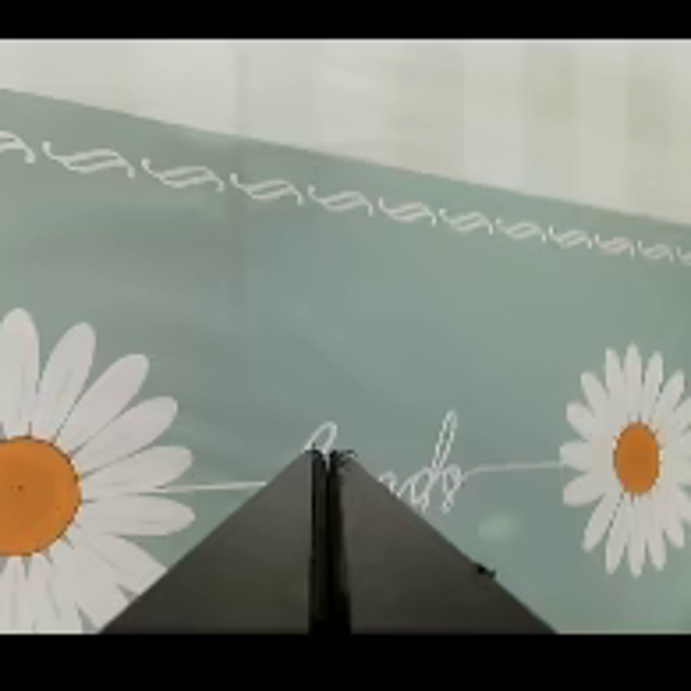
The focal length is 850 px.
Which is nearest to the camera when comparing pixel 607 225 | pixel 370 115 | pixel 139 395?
pixel 139 395

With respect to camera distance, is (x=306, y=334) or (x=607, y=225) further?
(x=607, y=225)

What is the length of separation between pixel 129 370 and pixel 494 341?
0.591ft

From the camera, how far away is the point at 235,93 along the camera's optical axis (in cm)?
33.2

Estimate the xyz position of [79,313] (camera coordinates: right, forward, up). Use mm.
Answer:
(-91, 290, 11)

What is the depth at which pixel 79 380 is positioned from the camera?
288mm

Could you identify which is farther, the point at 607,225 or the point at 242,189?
the point at 607,225

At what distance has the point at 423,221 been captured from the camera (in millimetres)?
383

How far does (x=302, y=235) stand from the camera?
345mm

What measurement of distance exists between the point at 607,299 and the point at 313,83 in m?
0.20

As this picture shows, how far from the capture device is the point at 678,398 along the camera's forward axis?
483 mm

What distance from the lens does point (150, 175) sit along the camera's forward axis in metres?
0.31

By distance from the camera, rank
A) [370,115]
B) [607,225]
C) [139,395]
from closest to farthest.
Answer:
1. [139,395]
2. [370,115]
3. [607,225]

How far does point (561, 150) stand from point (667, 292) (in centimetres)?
10.9

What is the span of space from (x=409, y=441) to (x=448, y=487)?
0.098 feet

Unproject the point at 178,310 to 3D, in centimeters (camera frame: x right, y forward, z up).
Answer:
(-6.1, 31.1, 1.3)

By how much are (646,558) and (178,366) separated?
287 millimetres

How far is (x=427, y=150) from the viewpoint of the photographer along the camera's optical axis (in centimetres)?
38.7

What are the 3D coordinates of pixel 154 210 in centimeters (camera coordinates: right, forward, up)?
(-7.0, 30.9, 4.9)

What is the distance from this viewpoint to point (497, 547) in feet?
1.29

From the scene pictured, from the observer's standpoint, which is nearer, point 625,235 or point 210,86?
point 210,86

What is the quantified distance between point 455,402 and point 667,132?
22.9 centimetres

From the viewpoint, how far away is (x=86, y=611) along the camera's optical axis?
28.3 centimetres
